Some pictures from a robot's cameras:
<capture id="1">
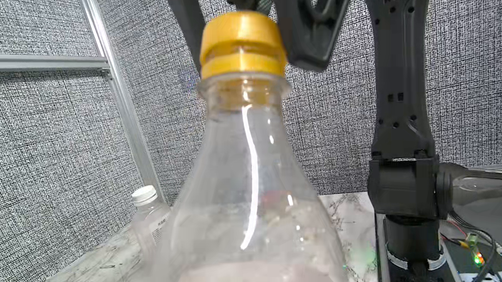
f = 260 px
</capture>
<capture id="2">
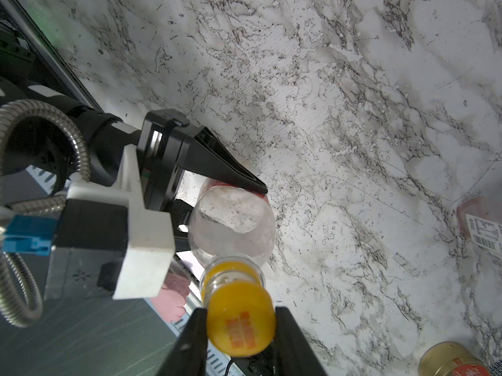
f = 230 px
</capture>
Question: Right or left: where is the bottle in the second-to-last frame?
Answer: left

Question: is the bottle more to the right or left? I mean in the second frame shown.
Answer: right

